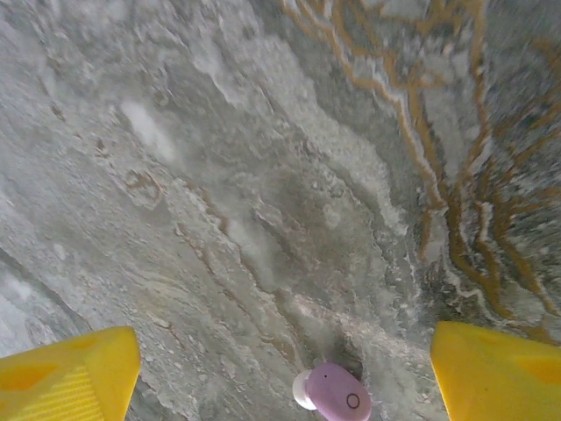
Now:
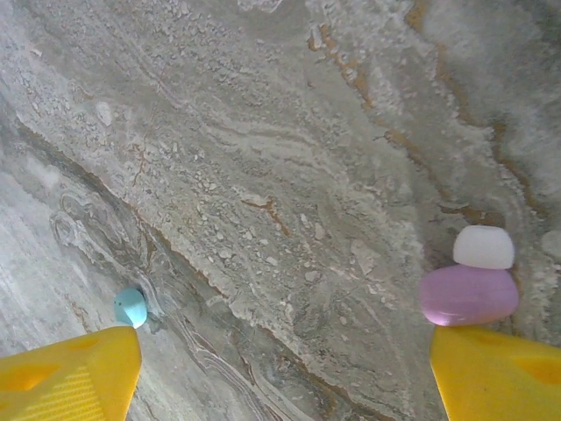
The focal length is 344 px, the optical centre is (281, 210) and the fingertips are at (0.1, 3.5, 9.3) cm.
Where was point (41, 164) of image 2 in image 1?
[16, 280]
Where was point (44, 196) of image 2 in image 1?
[19, 303]
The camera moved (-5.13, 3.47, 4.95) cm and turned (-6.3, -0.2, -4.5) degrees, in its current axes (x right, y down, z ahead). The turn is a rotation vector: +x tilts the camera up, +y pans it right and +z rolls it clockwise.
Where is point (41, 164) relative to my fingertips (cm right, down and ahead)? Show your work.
Same point in image 1: (16, 280)
Lens distortion: small
With the camera's turn undone = (16, 280) rotated by (6.3, 0.2, 4.5) degrees = (18, 221)
Shift in y = 221 - 164 = 57 px
Pixels from centre = 221 - 210 = 11 px
Depth = (focal length * move down - pixels from centre * move ahead) / shift = (344 * 3.47 - 11 * 4.95) / 57 = (1193.68 - 54.45) / 57 = 1139.23 / 57 = 20.0 cm
Right of the camera ≈ -14.2 cm
Down from the camera ≈ -2.7 cm
From the fingertips = (right, down, depth) - fingertips = (-14.2, -2.7, 20.0) - (0.1, 3.5, 9.3) = (-14.3, -6.2, 10.7) cm
Would closing now pinch that exact spot? no
